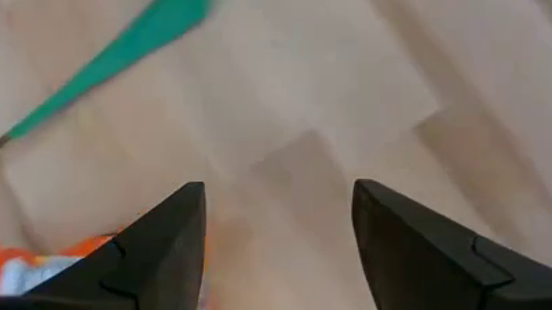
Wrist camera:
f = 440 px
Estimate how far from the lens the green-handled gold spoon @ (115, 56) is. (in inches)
7.3 in, roughly.
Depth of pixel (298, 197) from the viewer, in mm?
About 178 mm from the camera.
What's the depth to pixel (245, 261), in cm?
The depth is 18.7 cm.
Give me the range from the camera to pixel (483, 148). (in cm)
I'd estimate 16.3 cm.
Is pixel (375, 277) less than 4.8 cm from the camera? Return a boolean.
False
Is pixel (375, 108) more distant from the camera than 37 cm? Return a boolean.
False
